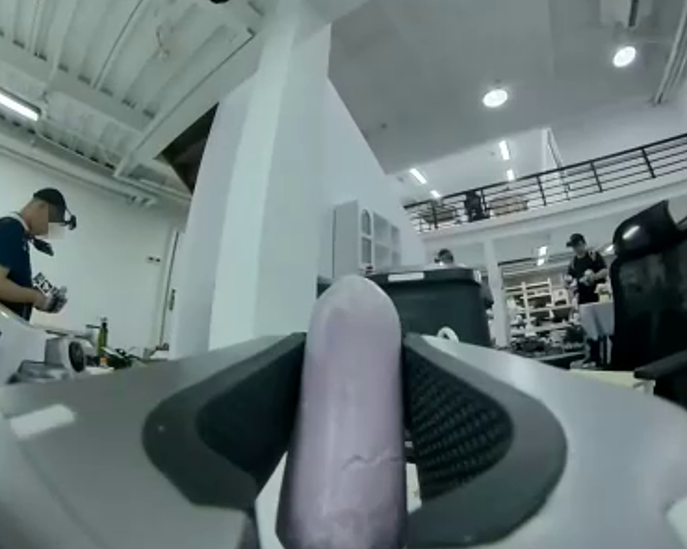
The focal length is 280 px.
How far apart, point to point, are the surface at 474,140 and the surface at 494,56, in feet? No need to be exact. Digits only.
7
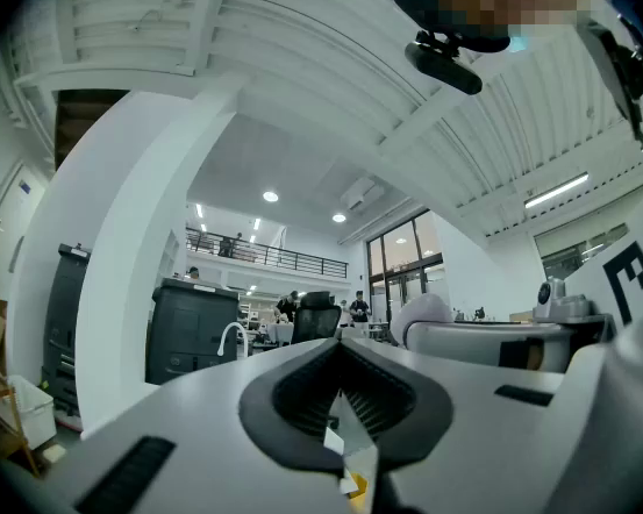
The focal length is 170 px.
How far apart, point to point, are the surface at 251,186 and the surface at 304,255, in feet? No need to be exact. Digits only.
10
